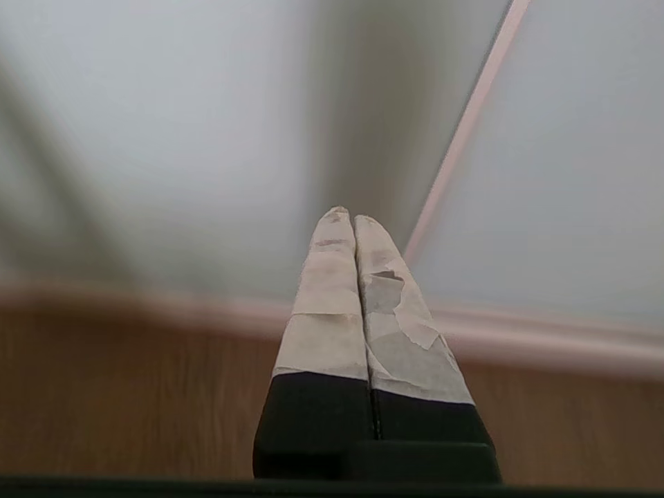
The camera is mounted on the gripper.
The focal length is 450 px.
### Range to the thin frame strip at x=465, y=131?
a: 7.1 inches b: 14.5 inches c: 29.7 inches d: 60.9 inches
b

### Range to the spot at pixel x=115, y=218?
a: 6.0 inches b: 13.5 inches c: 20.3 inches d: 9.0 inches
c

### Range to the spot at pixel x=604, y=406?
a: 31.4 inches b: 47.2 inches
a

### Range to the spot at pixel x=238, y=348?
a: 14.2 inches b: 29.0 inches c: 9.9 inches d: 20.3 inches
b

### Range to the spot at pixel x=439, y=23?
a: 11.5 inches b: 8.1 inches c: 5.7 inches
a

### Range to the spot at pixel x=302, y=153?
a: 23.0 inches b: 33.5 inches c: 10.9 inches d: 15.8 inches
d

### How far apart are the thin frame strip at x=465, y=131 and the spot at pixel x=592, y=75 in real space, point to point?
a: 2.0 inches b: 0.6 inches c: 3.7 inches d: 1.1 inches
c

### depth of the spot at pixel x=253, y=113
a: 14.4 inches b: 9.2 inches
a

